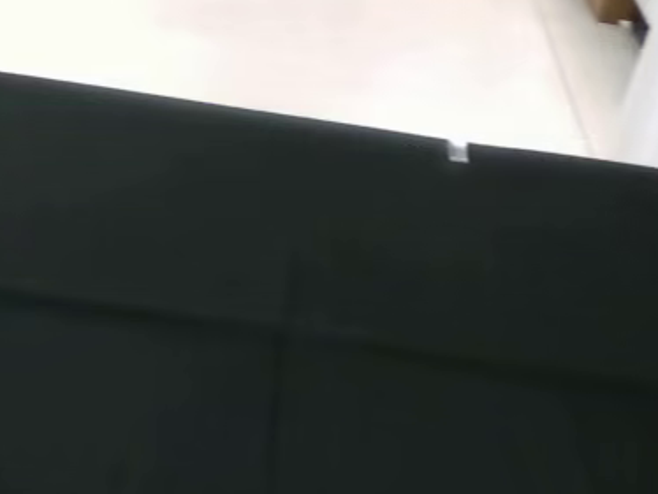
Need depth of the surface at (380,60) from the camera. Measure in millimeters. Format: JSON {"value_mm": 2855}
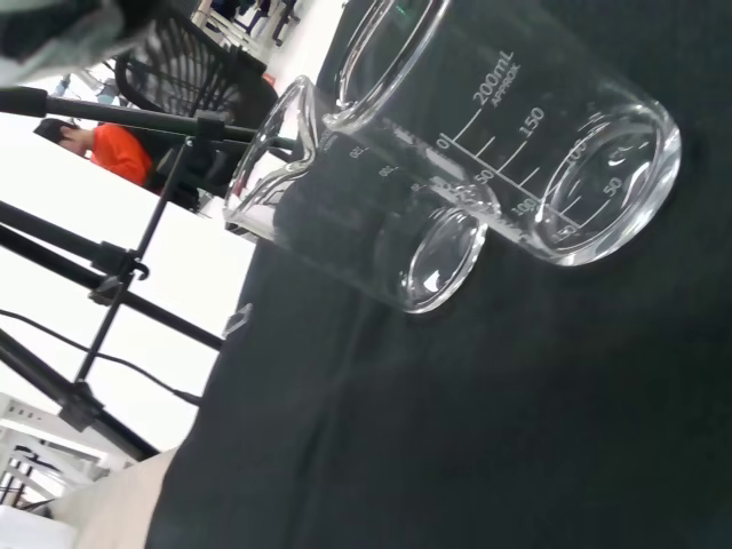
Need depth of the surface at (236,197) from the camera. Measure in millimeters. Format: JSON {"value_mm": 285}
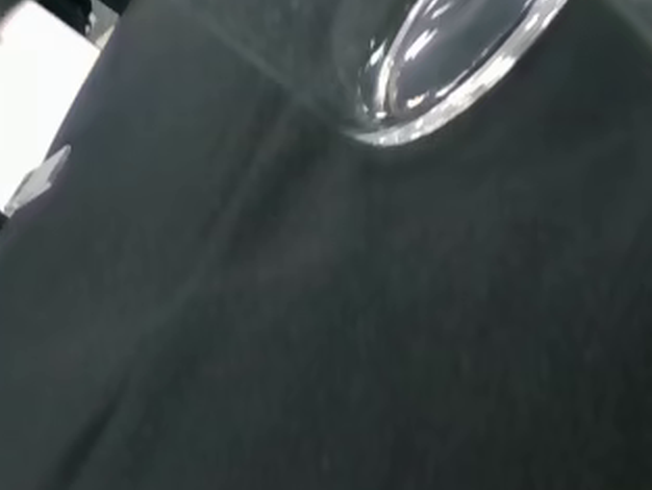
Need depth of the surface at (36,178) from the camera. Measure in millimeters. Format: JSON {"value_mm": 482}
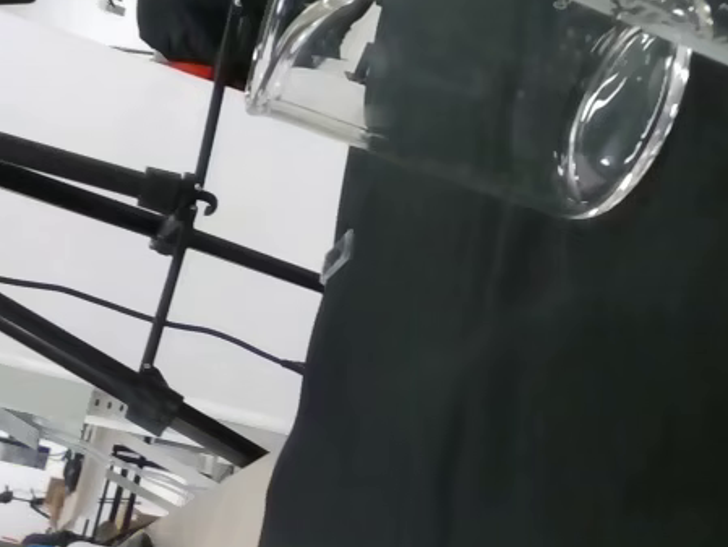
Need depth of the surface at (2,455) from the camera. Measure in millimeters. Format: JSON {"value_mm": 4063}
